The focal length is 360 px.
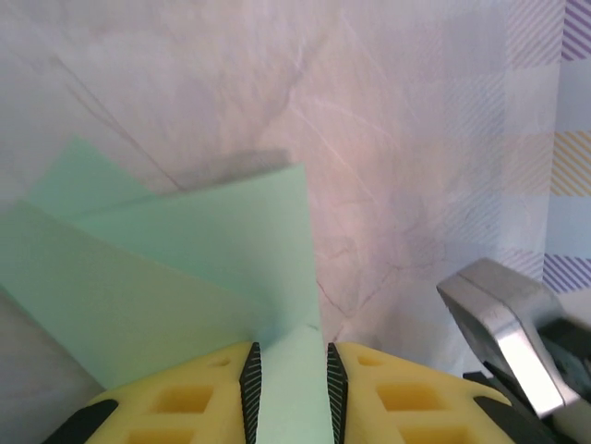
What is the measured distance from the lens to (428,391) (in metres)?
0.068

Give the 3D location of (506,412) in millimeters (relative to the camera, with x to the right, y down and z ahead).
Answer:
(35, 30, 58)

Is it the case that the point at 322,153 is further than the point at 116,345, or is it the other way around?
the point at 322,153

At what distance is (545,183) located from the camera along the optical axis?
16.29 inches

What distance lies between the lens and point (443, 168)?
0.187 meters

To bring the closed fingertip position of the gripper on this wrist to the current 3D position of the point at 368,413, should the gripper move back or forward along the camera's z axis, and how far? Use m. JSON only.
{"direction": "back", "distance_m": 0.034}

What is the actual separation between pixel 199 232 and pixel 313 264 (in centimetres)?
4.4

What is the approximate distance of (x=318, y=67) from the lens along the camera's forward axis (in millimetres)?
108

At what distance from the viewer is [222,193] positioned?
8.7 centimetres

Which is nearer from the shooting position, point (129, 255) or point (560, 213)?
point (129, 255)

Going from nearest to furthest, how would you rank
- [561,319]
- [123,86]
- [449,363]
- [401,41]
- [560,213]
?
[123,86] < [561,319] < [401,41] < [449,363] < [560,213]

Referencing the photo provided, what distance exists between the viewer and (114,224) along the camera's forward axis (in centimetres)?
7.0

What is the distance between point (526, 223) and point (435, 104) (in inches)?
10.29

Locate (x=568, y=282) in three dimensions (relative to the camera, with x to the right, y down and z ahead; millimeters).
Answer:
(395, 84, 510)

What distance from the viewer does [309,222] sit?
0.369 ft

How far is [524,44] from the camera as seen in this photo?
0.922 feet

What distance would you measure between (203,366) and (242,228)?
0.112 feet

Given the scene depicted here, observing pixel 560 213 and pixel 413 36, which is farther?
pixel 560 213

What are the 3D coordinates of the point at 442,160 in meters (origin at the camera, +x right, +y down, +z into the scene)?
(0.078, -0.032, 0.186)

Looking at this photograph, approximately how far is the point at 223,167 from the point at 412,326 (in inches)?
5.33

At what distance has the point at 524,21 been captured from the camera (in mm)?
276

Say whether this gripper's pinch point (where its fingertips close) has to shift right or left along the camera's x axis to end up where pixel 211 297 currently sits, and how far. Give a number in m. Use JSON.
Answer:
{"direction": "left", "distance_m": 0.020}

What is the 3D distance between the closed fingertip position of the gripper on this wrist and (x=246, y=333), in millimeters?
15

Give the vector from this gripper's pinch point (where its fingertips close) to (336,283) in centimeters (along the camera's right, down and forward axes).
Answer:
(1.5, -1.4, 3.4)

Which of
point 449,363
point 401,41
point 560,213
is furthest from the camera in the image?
point 560,213

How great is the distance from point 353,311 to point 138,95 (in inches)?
4.07
